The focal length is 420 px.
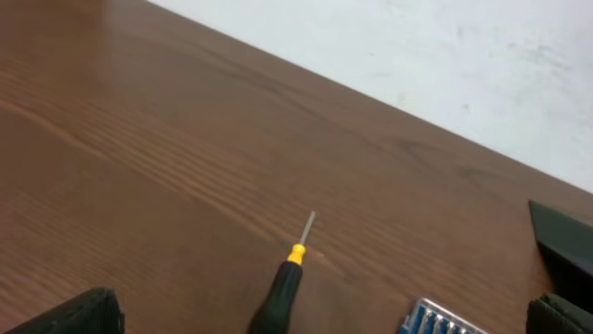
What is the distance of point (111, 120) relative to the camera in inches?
16.51

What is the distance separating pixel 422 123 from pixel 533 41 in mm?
172

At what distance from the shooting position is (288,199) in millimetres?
387

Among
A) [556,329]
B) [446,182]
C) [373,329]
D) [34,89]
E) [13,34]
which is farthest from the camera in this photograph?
[13,34]

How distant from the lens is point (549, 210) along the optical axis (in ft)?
1.560

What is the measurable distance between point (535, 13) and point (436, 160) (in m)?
0.210

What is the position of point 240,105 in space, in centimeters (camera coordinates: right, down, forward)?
(-6.6, -7.3, 50.4)

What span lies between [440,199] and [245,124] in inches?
9.02

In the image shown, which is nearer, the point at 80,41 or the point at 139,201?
the point at 139,201

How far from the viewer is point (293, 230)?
0.357 meters

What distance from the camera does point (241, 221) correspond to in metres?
0.351

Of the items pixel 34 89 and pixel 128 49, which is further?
pixel 128 49

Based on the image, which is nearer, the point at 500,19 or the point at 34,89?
the point at 34,89

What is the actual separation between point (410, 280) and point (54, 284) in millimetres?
255

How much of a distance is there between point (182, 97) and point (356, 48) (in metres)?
0.250

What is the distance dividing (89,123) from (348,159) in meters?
0.262

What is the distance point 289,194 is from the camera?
39.4cm

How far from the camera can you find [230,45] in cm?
63.9

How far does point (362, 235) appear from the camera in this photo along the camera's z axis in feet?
1.218

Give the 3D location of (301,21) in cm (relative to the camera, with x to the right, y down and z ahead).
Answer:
(0.7, -20.8, 59.9)

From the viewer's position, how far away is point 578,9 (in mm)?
457

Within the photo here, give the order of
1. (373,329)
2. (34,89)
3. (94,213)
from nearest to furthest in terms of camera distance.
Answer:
(373,329)
(94,213)
(34,89)

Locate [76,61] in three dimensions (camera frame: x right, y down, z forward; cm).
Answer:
(-25.0, -12.1, 49.4)
